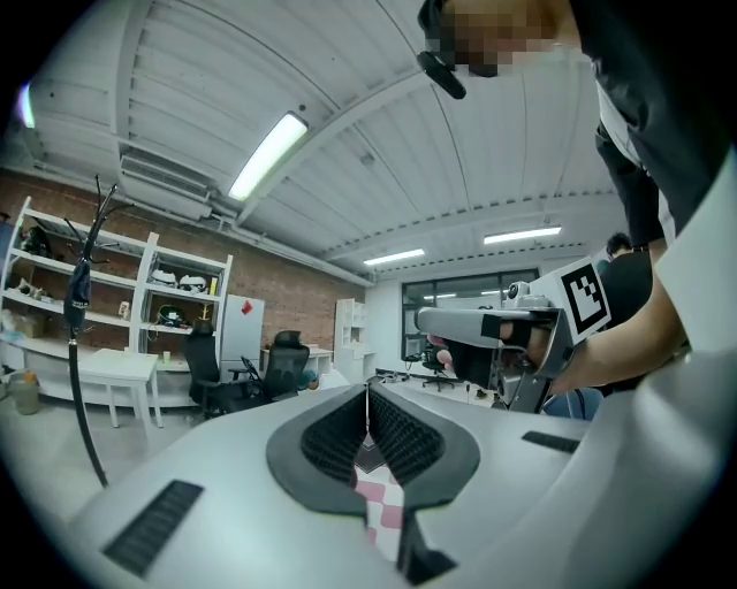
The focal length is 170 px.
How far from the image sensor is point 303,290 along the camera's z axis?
3682 mm

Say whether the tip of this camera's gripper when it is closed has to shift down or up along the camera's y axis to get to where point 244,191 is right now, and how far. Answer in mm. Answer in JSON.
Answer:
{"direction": "up", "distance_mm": 1191}

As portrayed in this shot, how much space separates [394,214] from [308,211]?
4.486 ft

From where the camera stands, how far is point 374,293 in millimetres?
5214

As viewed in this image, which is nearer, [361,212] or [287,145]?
[287,145]

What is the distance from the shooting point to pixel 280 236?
3249 mm

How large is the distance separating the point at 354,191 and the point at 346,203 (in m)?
0.273

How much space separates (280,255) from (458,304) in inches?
173.53

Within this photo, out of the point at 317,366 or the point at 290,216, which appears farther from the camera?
the point at 317,366

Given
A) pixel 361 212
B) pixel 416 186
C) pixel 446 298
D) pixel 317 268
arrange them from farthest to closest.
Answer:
pixel 446 298
pixel 317 268
pixel 361 212
pixel 416 186

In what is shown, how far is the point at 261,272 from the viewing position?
2.929m

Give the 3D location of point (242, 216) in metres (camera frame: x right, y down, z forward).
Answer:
(-1.934, -1.243, 2.214)

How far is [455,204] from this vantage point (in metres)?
2.186

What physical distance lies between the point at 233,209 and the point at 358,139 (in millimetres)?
2161

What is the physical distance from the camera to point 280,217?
2.633 m

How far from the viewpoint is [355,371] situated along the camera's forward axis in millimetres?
3857

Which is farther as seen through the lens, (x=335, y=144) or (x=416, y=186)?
(x=416, y=186)

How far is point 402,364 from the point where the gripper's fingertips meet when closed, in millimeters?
4712

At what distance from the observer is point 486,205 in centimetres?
209.0

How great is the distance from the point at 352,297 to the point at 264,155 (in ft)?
13.774

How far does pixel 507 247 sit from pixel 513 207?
1.655 meters

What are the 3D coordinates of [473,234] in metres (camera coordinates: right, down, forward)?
(2.017, -1.189, 2.882)

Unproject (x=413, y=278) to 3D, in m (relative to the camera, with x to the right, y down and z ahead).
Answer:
(1.288, -0.489, 4.673)

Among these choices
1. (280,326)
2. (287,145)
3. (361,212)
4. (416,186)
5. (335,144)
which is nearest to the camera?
(287,145)

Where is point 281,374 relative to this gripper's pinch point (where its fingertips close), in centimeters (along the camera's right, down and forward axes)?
(-87.6, 73.8, 146.2)

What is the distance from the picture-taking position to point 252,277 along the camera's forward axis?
2.783 meters

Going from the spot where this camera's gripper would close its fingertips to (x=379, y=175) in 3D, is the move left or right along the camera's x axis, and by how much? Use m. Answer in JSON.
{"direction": "right", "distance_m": 0.138}
